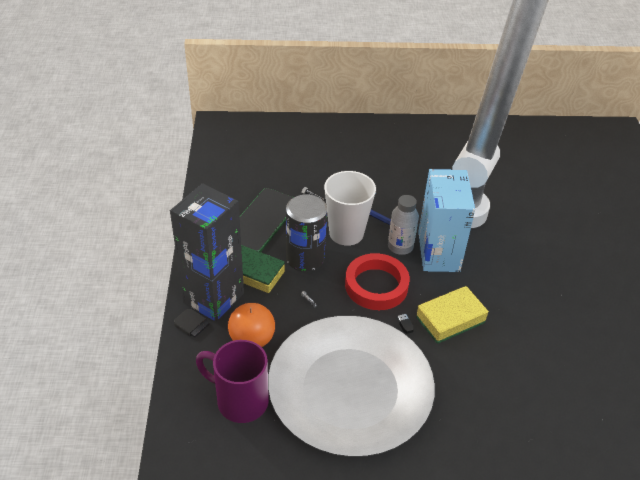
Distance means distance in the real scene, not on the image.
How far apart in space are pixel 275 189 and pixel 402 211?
0.924 feet

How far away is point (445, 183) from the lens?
3.995 ft

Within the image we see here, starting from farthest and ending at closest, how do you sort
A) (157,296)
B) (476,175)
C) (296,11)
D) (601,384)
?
(296,11)
(157,296)
(476,175)
(601,384)

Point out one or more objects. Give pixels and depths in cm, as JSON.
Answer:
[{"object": "box", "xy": [208, 250], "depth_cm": 107.2}]

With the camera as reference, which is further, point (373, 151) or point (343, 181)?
point (373, 151)

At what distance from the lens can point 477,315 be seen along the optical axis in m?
1.175

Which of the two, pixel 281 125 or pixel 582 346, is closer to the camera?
pixel 582 346

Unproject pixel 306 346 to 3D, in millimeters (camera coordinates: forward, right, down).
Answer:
(1143, -21, 162)

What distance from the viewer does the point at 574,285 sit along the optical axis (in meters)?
1.267

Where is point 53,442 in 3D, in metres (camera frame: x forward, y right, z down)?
(1.977, -0.701, 0.533)

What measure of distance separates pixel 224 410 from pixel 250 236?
0.357 metres

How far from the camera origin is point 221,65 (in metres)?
1.508

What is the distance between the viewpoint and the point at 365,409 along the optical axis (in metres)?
1.078

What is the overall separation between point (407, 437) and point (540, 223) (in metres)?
0.538

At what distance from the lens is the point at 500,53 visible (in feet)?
3.694

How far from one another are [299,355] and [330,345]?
0.053 meters

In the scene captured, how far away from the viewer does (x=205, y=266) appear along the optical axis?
1104 mm

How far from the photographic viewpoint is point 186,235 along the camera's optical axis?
108.2 cm
